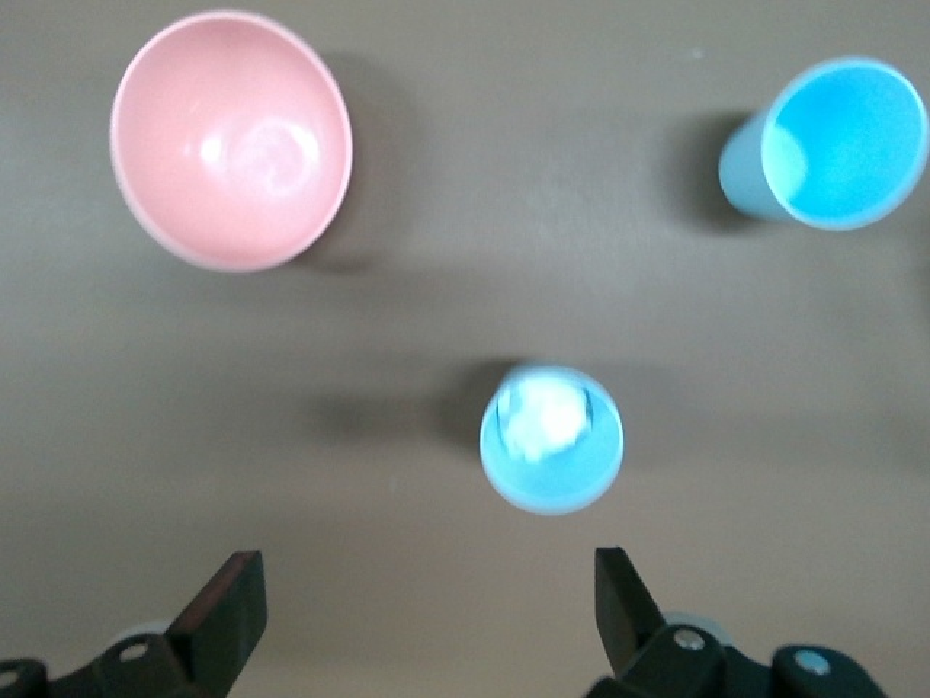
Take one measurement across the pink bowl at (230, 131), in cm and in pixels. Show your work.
Real size ≈ 13.2 cm
Opposite edges: (111, 141), (350, 141)
Size in the image = 350 − 111 = 239 px
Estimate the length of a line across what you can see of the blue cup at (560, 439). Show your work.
Real size ≈ 8.0 cm
Opposite edges: (480, 439), (622, 439)
Size in the image = 622 − 480 = 142 px
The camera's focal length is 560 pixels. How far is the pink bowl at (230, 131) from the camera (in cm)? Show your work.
Distance from the camera = focal length × real size / size in the image = 560 × 13.2 / 239 = 30.9 cm
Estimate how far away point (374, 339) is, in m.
0.377
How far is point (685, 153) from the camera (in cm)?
34.6
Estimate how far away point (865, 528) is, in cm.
38.6
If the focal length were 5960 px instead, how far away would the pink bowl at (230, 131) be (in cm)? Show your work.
Distance from the camera = focal length × real size / size in the image = 5960 × 13.2 / 239 = 329.2 cm
